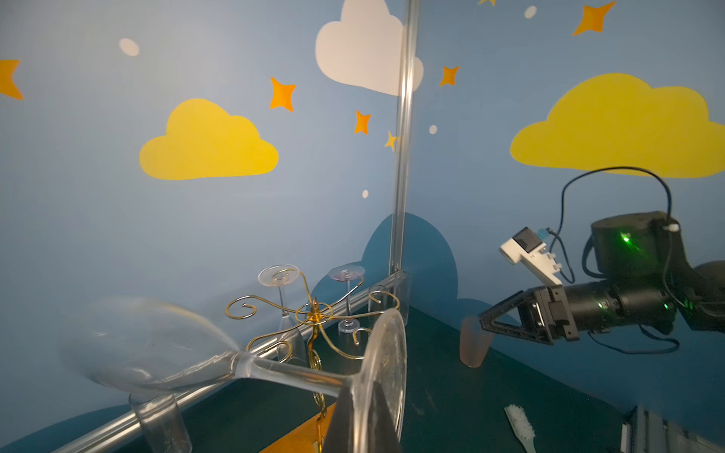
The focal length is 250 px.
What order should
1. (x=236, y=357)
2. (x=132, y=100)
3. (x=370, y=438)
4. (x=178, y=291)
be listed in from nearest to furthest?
(x=370, y=438), (x=236, y=357), (x=132, y=100), (x=178, y=291)

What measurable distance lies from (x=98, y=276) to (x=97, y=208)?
0.11m

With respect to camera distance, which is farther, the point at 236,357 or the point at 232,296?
the point at 232,296

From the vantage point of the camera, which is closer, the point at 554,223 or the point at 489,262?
the point at 554,223

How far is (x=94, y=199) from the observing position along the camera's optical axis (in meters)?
0.39

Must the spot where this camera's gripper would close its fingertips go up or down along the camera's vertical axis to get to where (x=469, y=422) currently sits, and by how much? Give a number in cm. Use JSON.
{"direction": "down", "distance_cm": 31.2}

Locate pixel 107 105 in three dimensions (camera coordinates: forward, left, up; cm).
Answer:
(37.2, 36.6, 19.5)

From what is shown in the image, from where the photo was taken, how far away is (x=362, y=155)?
0.75 m

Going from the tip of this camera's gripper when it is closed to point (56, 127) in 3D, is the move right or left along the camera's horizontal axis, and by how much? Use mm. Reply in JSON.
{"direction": "left", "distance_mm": 407}

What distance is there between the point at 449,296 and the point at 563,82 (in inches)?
24.33

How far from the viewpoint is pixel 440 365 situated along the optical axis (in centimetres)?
69.6

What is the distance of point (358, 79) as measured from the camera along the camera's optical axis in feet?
2.17

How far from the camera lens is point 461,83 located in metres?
0.69

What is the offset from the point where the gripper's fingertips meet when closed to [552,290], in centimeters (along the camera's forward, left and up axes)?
(21.1, -23.5, 0.2)

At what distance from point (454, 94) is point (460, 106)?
0.04 metres

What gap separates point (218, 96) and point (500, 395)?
86.4 centimetres

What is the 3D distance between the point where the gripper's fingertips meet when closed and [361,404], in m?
0.008

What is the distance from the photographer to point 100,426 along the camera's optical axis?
0.48 m

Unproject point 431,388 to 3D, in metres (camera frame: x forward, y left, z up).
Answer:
(0.632, -0.183, -0.329)

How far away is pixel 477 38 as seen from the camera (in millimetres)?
636

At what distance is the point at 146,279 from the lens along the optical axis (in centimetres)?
46.9

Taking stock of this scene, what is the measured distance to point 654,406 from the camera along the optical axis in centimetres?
57.9

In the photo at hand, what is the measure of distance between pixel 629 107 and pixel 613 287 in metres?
0.43

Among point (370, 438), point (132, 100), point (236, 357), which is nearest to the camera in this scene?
point (370, 438)

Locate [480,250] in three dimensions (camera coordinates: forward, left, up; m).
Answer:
(0.777, -0.375, -0.010)

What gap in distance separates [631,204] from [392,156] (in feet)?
1.93

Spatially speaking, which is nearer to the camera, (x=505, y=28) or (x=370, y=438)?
(x=370, y=438)
